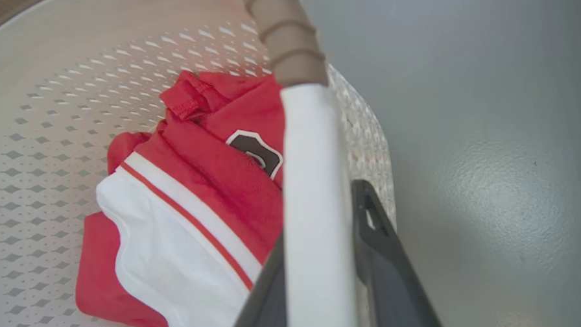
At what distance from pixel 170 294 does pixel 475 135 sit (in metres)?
0.21

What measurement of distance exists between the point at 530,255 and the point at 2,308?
0.35 m

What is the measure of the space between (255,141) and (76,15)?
0.10 m

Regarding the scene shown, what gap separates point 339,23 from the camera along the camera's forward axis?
0.24 metres

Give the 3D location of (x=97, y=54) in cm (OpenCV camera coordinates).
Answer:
(-10.6, -6.1, 18.5)

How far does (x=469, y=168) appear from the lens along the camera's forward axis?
0.637ft

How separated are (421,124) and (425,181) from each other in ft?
0.13

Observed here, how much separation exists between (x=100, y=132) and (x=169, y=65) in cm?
9.9

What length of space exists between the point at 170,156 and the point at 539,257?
232 mm

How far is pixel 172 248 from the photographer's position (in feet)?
0.61

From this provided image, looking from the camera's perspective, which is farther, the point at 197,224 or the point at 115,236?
the point at 115,236

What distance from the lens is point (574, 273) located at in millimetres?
167

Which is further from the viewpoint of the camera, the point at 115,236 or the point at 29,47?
the point at 115,236

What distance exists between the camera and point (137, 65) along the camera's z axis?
0.20 metres

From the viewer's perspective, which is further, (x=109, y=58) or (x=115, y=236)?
(x=115, y=236)

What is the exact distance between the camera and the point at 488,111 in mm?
191

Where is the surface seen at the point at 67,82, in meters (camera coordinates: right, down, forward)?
(-0.137, -0.050, 0.208)

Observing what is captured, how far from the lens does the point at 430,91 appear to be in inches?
8.20

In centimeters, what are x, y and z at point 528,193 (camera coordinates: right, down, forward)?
(14.6, 1.8, 17.9)

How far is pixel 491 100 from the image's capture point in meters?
0.19

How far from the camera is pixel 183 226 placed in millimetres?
184
